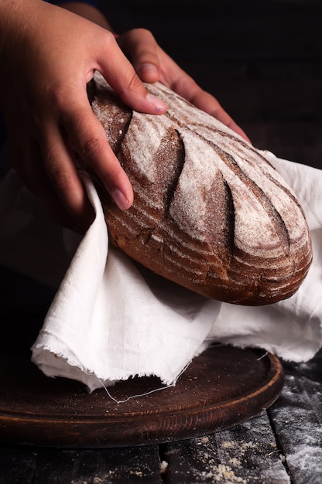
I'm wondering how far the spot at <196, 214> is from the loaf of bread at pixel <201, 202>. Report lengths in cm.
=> 1.0 cm.
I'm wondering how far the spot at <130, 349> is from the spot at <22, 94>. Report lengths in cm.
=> 20.6 cm.
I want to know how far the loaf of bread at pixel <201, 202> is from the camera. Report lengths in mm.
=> 733 mm.
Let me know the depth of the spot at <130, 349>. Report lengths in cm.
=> 73.0 cm.
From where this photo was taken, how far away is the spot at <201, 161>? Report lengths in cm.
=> 74.5 cm.
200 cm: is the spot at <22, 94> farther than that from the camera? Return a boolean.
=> False
